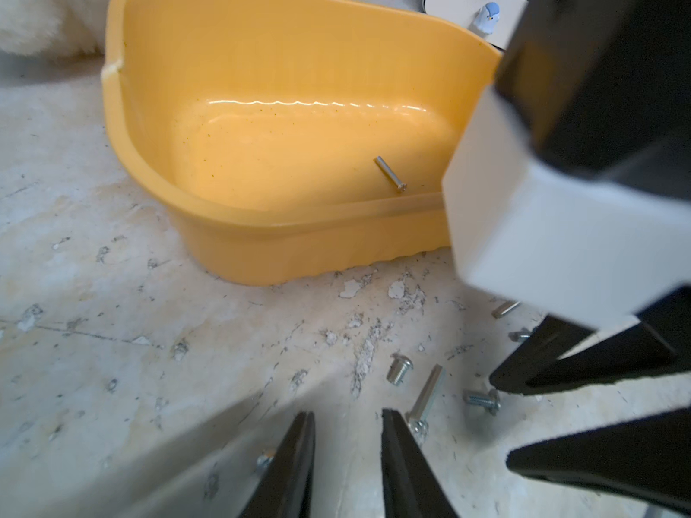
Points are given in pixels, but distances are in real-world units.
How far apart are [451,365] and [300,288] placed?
9.1 centimetres

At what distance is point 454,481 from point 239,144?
19.7 centimetres

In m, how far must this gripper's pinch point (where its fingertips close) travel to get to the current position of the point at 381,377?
0.05

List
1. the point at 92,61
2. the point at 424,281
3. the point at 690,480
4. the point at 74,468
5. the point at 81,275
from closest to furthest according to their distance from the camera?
1. the point at 690,480
2. the point at 74,468
3. the point at 81,275
4. the point at 424,281
5. the point at 92,61

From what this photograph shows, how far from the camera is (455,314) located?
172 mm

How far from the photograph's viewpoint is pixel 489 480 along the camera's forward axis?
0.13 metres

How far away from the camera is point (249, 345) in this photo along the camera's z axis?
0.14 metres

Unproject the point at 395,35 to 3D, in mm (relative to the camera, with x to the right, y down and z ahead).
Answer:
(37, -154, 212)

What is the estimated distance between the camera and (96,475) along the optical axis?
103 millimetres

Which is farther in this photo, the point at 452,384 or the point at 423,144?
the point at 423,144

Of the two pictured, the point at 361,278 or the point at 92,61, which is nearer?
the point at 361,278

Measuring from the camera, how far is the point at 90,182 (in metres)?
0.16

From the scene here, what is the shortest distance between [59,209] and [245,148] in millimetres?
99

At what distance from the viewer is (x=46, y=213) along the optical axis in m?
0.14

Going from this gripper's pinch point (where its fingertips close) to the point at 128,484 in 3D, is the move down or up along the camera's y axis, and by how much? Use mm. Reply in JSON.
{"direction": "down", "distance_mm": 24}

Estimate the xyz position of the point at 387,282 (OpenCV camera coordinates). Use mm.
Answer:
(25, 13, 171)

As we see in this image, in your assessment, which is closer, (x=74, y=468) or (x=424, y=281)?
(x=74, y=468)

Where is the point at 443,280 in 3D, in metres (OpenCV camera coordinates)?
(0.062, 0.013, 0.181)

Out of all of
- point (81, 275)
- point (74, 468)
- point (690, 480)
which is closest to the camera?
point (690, 480)

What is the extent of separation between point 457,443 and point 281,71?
23.6cm

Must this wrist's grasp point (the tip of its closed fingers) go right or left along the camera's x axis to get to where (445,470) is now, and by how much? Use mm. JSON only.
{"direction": "right", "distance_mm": 20}

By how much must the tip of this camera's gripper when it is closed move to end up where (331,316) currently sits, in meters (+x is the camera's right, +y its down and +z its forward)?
(-0.010, -0.022, 0.058)

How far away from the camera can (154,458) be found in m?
0.11

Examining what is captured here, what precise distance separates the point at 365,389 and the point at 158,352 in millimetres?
93

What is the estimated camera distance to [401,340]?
0.15 m

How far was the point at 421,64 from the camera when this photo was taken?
0.23 metres
